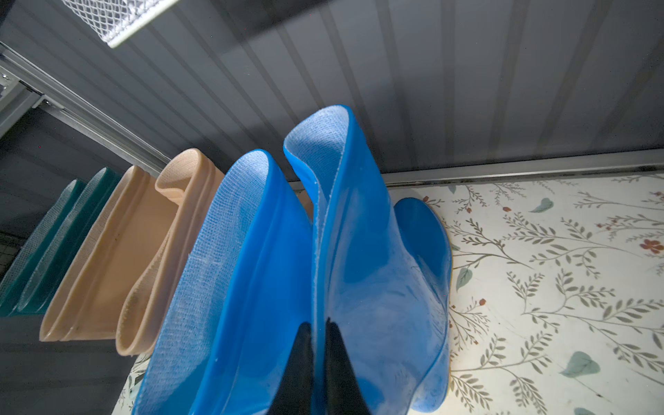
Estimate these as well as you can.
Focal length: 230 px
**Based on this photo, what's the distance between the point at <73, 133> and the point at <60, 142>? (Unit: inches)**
Roughly 1.1in in a straight line.

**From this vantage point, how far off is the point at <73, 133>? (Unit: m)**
Roughly 0.483m from the viewpoint.

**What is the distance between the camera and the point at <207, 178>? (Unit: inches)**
8.0in or so.

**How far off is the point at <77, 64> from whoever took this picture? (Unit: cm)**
I'd say 38.9cm.

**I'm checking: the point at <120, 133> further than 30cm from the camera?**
yes

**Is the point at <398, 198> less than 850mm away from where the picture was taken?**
yes

